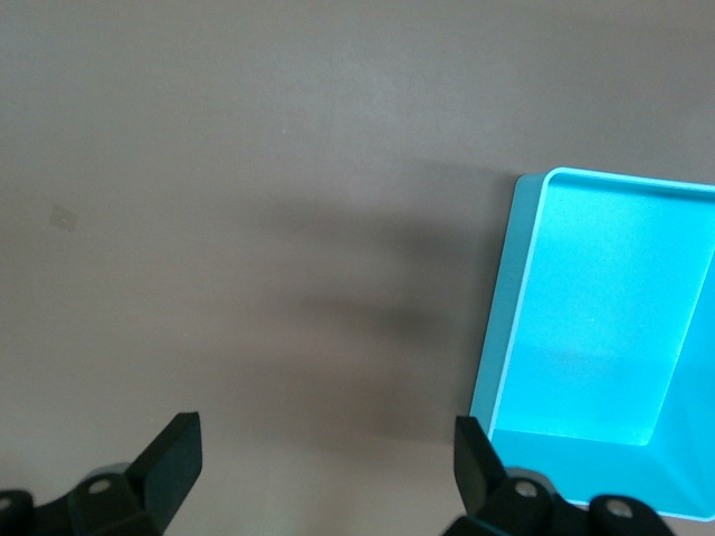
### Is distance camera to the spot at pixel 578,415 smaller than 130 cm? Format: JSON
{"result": true}

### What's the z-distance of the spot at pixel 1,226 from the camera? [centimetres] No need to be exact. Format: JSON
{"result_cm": 48}

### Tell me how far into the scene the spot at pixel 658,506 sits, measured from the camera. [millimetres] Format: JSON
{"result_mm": 428}

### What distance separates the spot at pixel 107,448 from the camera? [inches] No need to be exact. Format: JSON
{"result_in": 22}

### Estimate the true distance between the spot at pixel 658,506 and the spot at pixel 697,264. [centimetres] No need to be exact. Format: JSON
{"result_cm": 25}

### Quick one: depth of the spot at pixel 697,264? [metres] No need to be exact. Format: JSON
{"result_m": 0.46}

